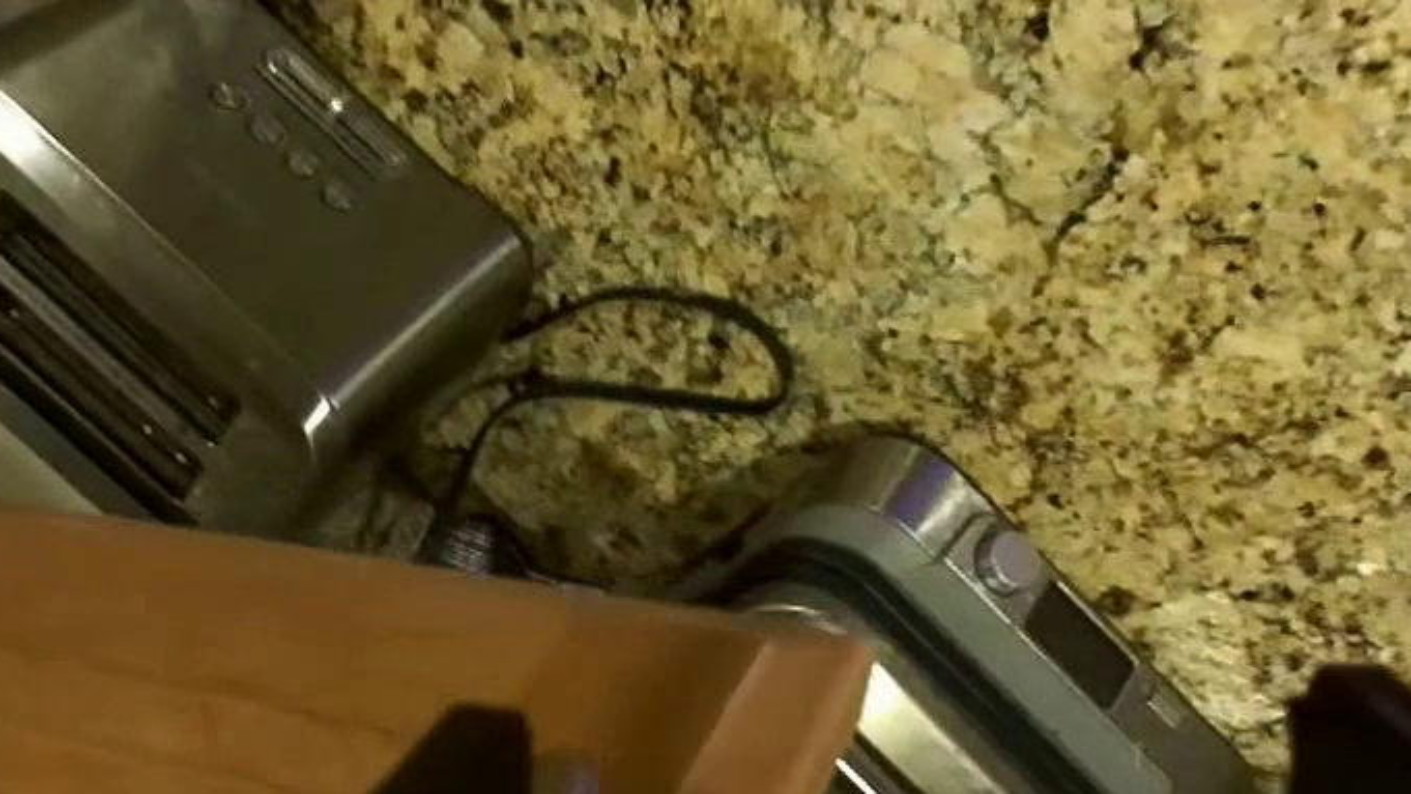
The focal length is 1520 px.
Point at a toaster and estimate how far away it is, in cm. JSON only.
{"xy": [197, 272], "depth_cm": 68.4}
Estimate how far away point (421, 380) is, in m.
0.758
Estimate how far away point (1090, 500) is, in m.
0.762
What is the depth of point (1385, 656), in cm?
74.3
